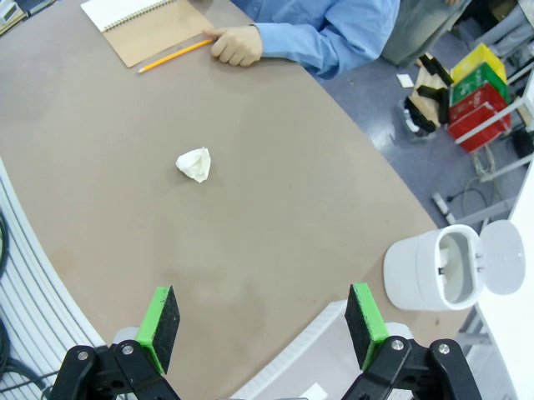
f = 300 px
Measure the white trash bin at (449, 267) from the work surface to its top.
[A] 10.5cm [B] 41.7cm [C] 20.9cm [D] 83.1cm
[C] 20.9cm
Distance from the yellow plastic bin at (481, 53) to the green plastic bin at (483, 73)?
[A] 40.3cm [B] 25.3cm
[A] 40.3cm
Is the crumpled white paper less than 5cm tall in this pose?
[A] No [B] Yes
[B] Yes
